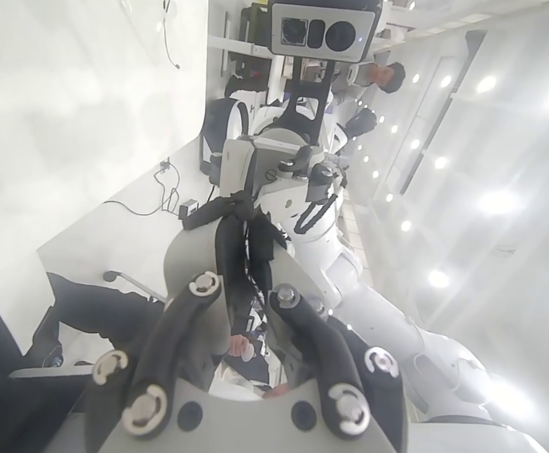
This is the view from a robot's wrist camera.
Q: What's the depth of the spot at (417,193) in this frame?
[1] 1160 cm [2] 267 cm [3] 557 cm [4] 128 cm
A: 3
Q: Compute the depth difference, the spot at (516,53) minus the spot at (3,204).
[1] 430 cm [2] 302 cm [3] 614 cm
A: 1
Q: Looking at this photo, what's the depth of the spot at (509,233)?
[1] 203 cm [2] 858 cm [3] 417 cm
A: 3
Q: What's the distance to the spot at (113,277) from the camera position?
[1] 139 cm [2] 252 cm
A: 1
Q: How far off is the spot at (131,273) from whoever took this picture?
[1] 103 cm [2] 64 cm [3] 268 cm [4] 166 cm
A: 4
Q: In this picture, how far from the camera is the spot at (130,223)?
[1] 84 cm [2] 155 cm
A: 2
